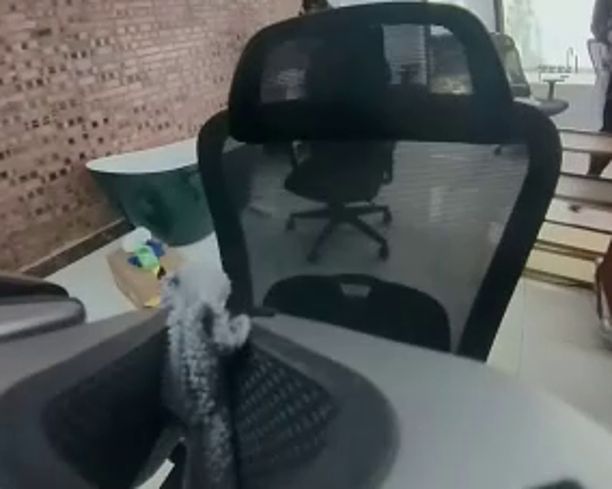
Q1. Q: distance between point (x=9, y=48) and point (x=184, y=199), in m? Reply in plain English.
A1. ~1.31 metres

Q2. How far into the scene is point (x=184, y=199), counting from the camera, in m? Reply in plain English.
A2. It's roughly 1.69 metres from the lens.

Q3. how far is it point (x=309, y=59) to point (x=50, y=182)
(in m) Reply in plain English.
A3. It's about 1.84 metres.

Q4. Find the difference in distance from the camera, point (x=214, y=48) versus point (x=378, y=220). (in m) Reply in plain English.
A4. 1.79 metres more distance.

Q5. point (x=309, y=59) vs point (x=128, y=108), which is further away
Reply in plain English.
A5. Point (x=128, y=108) sits farther back.

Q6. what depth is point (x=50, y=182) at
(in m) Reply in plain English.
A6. It's roughly 1.46 metres from the lens.

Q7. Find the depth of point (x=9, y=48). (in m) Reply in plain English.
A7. 0.98 metres or so.

